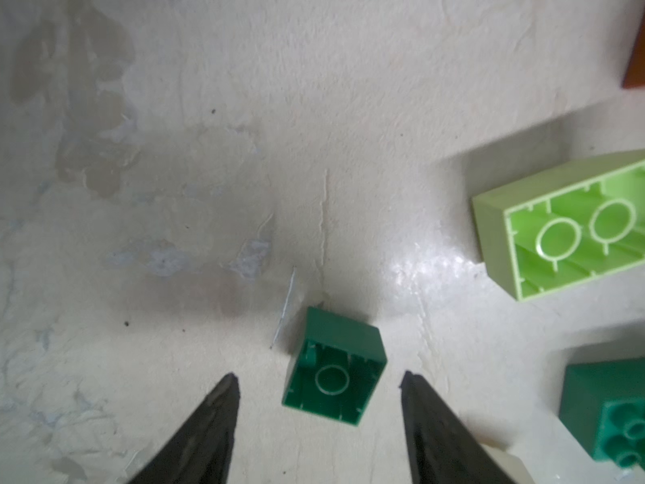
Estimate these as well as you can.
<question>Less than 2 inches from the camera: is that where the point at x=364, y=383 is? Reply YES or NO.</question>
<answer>NO</answer>
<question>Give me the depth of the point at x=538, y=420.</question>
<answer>About 129 millimeters from the camera.</answer>
